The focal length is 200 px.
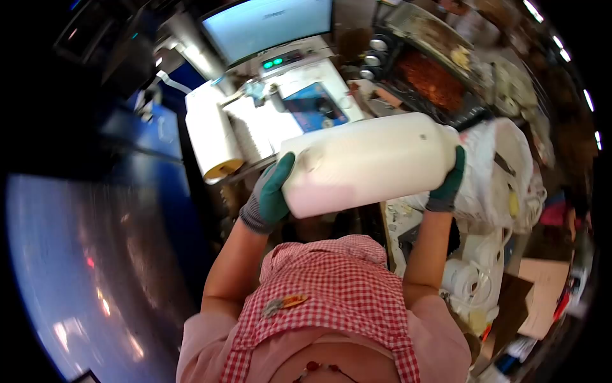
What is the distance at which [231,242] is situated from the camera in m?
0.338

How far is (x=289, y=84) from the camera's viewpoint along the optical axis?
33.28 inches

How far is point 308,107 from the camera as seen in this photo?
836mm

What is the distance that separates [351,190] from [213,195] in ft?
5.093

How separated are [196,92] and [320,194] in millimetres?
1024

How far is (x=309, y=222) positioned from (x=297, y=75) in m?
1.005

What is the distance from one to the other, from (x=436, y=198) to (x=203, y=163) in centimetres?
70.8

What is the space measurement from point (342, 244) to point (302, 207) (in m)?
0.248

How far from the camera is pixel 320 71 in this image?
0.834 m

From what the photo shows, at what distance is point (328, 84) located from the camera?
0.824 metres

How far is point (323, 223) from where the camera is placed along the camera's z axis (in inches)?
56.99

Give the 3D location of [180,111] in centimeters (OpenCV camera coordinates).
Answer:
(-66.0, -45.8, 80.0)

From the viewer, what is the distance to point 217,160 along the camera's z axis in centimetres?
61.6

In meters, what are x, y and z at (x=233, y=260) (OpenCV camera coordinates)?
(-0.134, 0.112, 0.332)

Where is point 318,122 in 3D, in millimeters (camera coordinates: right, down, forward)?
(54, -337, 822)

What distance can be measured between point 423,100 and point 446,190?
19.31 inches

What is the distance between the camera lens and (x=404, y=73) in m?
0.596

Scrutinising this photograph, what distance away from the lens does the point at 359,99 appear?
0.926 meters

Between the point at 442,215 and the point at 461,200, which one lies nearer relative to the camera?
the point at 442,215
